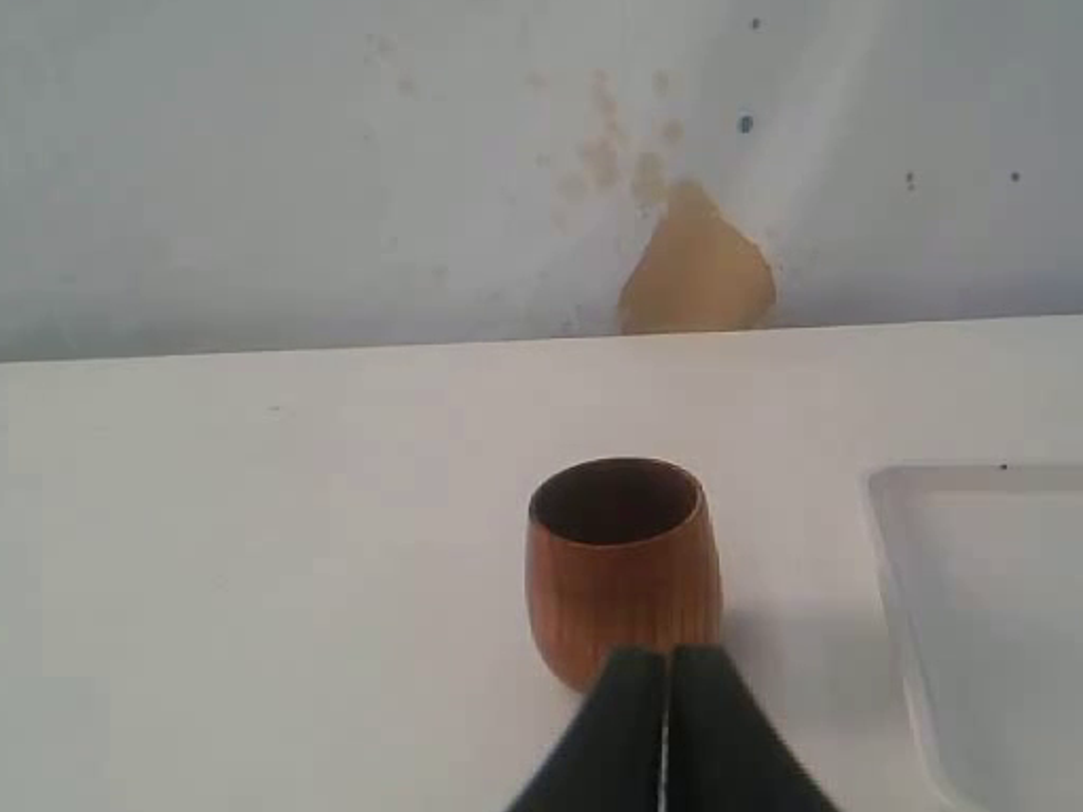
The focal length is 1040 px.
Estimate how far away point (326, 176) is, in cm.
74.1
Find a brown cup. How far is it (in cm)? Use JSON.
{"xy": [620, 569], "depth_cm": 36.0}
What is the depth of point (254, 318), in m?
0.797
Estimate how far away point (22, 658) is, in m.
0.456
